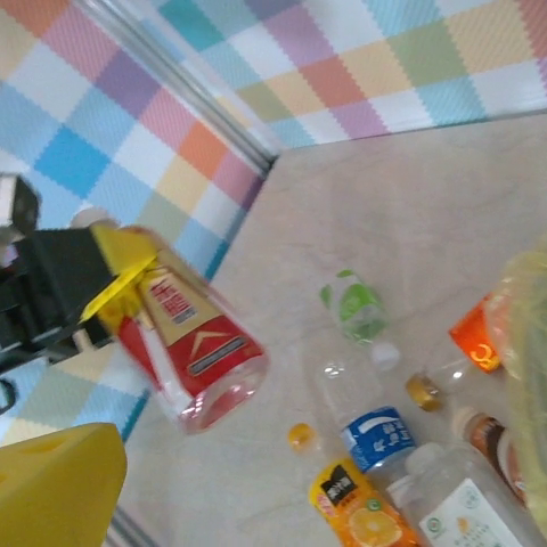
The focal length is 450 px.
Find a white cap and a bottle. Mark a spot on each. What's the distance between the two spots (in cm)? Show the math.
White cap: pixel (429, 452), depth ≈ 42.8 cm
Bottle: pixel (356, 509), depth ≈ 41.7 cm
Difference in the image plane ≈ 8.6 cm
Depth difference = 42.8 − 41.7 = 1.1 cm
Distance = √(difference in the image plane² + depth difference²) = √(8.6² + 1.1²) = 8.7 cm
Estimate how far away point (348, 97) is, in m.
0.733
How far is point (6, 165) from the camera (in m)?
0.658
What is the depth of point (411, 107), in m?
0.695
